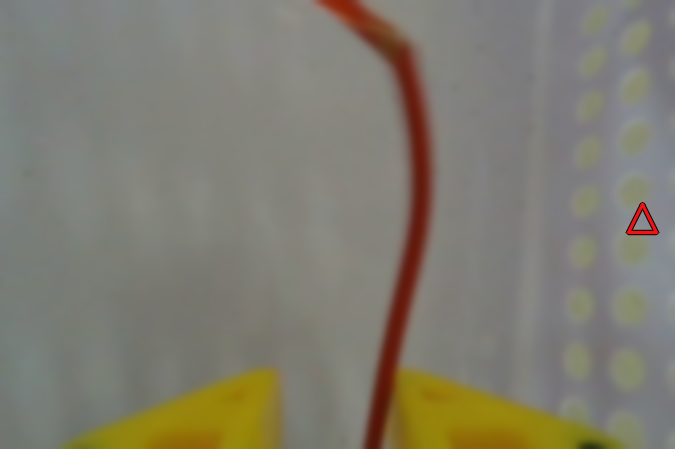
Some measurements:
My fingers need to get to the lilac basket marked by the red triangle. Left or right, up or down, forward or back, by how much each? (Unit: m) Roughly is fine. Right 0.07 m; up 0.02 m; forward 0.04 m.
